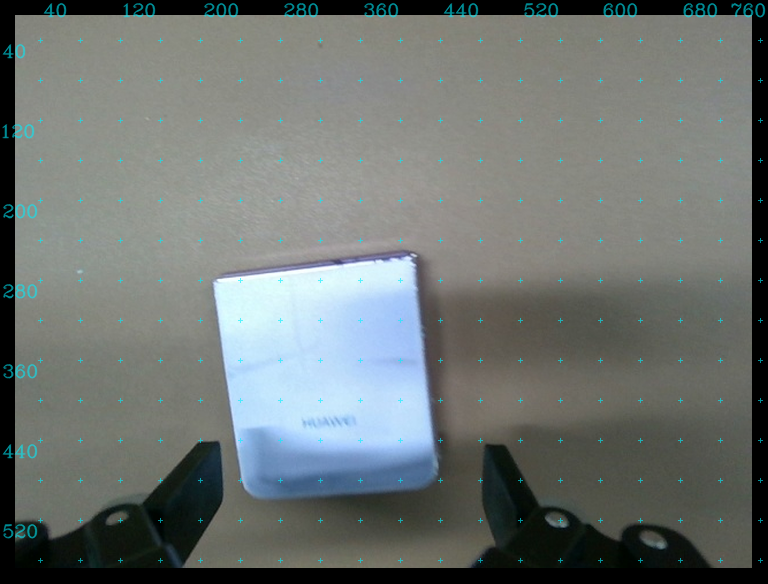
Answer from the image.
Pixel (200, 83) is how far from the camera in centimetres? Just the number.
17.6
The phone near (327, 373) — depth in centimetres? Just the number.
15.8
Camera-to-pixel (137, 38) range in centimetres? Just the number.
17.8
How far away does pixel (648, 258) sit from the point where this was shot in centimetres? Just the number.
15.9
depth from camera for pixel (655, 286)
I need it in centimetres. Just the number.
15.9
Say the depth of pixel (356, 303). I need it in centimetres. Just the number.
15.6
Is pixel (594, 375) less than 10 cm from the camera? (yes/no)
no
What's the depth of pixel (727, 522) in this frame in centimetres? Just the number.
16.2
